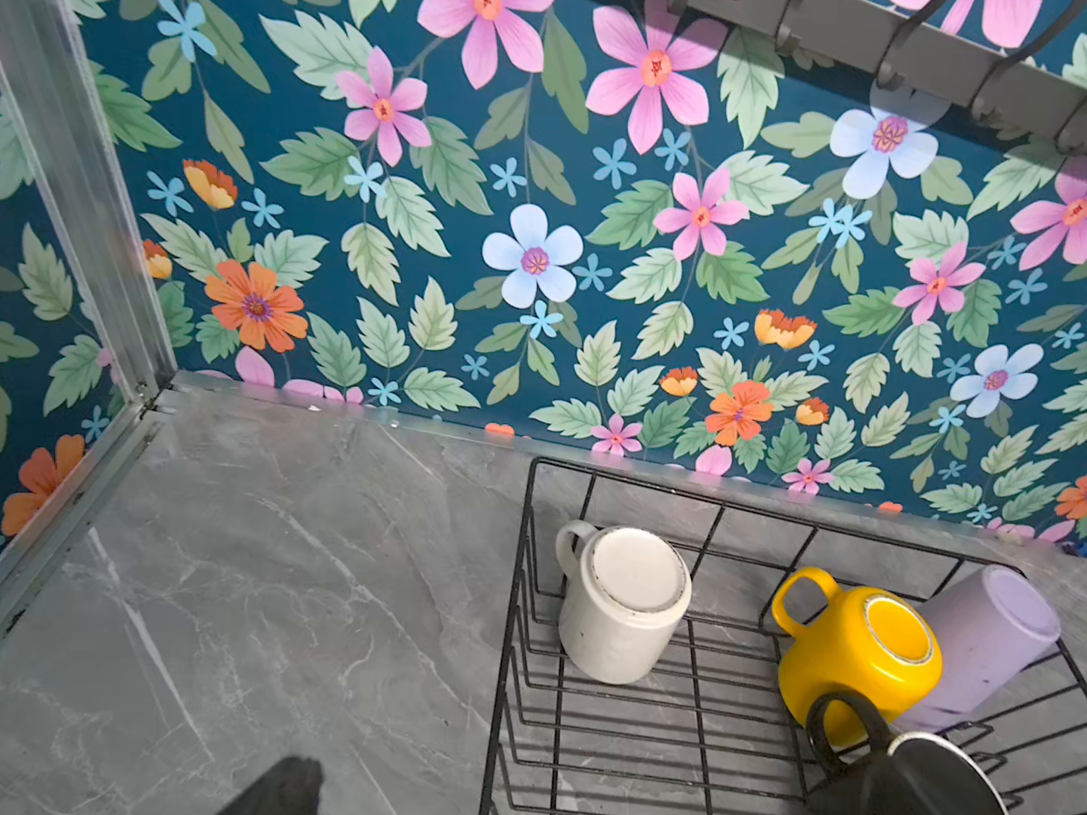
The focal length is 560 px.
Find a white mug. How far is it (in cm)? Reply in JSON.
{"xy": [627, 599], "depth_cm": 37.4}
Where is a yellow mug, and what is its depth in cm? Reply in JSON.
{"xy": [865, 647], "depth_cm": 37.8}
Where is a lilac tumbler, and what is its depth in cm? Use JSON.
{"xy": [992, 619], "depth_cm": 39.3}
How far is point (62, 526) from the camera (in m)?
0.437
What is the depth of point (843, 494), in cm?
70.2
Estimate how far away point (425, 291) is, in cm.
51.7
